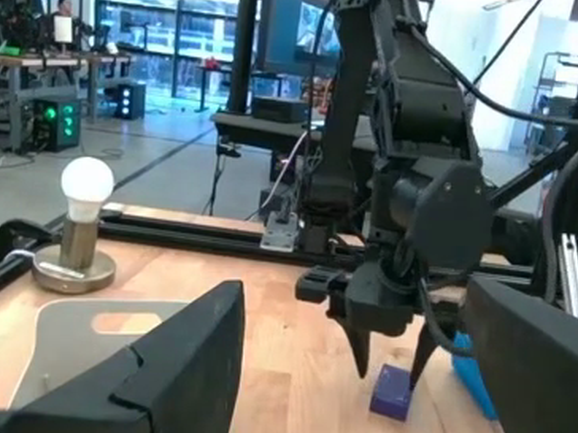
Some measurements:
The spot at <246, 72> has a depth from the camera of 126.7 cm.
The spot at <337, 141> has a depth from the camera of 72.0 cm.
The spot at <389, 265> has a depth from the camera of 43.5 cm.
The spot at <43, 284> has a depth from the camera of 62.0 cm.
